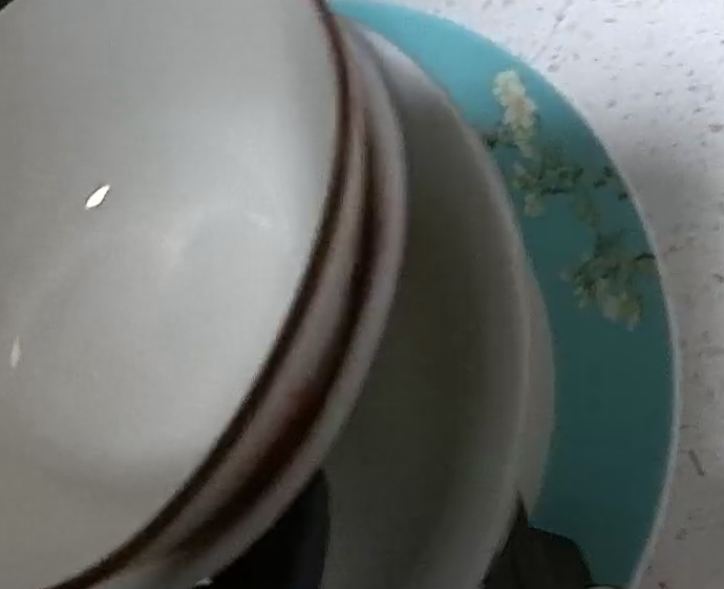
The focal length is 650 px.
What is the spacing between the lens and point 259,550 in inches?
3.43

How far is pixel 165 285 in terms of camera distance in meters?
0.130

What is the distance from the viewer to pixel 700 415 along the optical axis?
0.130 m

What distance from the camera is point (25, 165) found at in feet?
0.400

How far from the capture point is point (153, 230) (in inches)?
5.16

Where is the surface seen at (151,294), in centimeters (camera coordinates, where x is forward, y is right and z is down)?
(13.0, -4.4, 0.0)

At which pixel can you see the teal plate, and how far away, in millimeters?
[615, 370], 102 millimeters

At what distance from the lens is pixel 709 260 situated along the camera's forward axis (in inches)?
5.50

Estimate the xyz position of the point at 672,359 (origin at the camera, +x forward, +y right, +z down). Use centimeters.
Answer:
(9.8, 5.2, 1.1)

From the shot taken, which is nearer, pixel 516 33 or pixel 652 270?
pixel 652 270

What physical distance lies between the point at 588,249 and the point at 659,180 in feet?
0.187

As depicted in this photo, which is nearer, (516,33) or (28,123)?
(28,123)

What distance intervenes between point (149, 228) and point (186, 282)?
1.5cm

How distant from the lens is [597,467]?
0.099m

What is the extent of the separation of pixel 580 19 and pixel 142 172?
0.428 ft

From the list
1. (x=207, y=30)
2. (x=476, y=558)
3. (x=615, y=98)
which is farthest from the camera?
(x=615, y=98)

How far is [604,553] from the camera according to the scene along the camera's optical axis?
9.3cm
